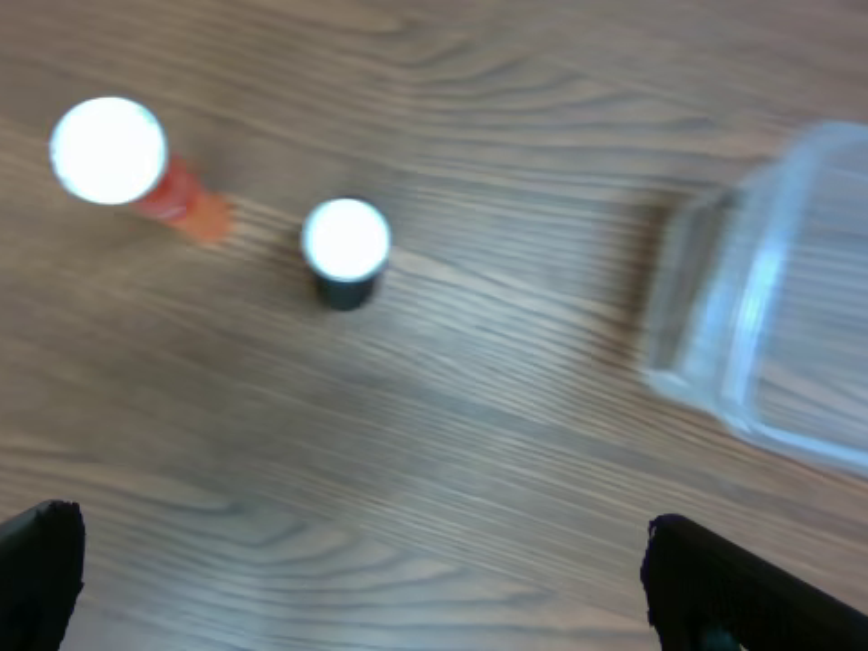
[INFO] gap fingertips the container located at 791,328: 341 mm
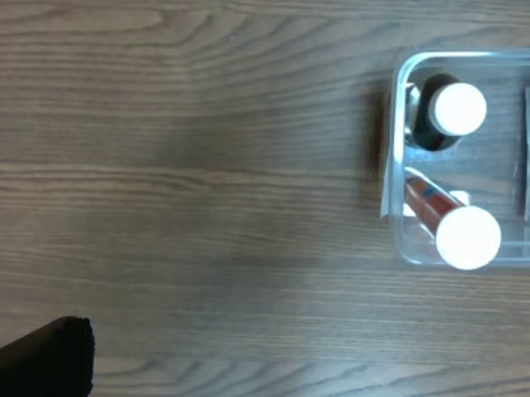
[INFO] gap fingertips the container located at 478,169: 330 mm
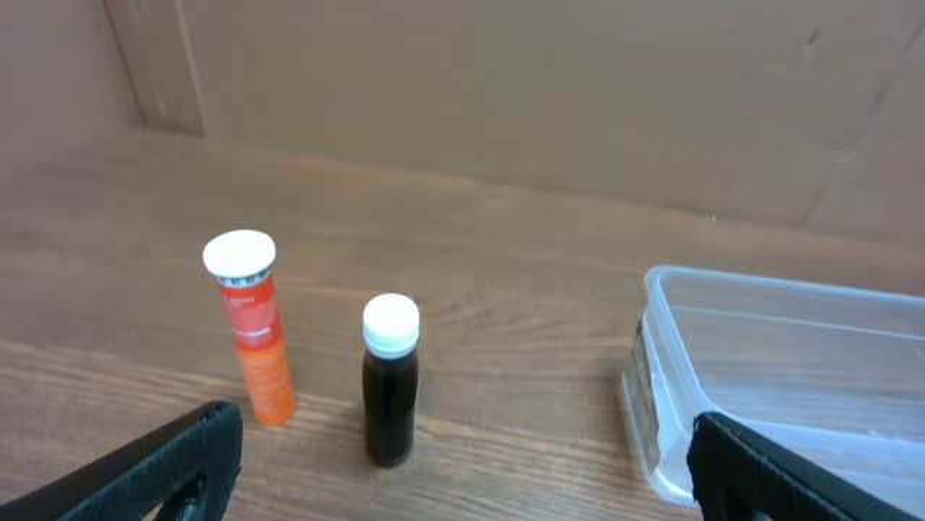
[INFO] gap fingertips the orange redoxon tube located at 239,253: 186 mm
